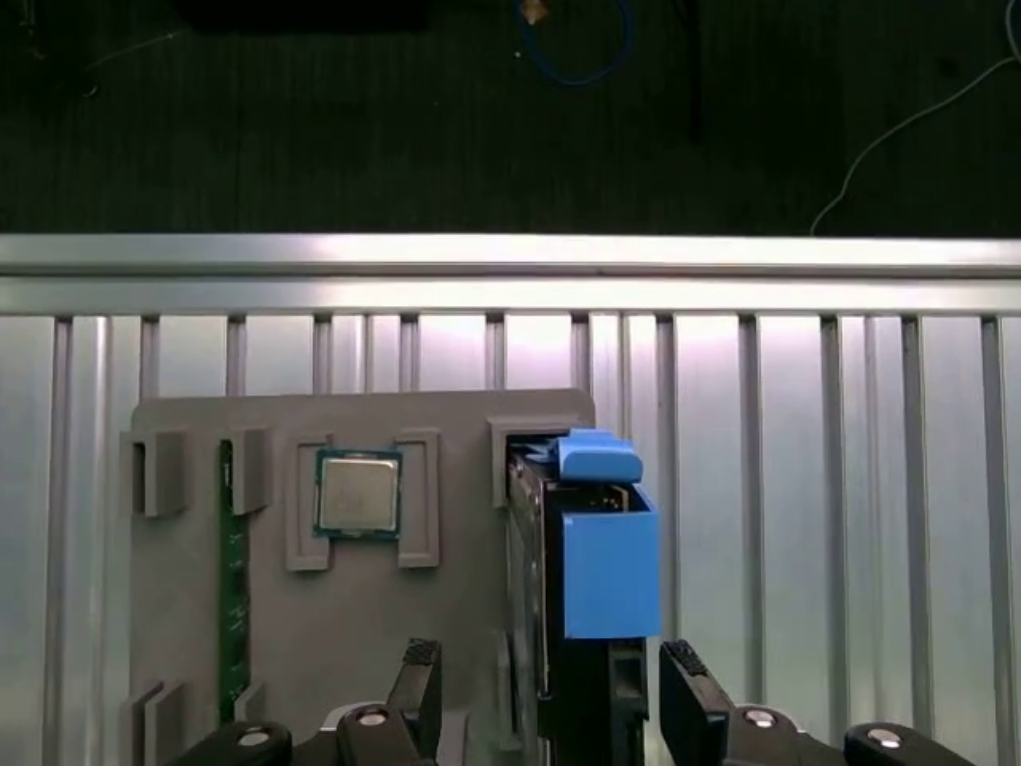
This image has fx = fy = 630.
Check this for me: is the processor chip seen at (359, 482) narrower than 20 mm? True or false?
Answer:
false
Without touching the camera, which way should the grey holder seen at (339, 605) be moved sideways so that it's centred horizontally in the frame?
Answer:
right
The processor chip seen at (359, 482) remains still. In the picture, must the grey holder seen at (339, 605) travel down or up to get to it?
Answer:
up
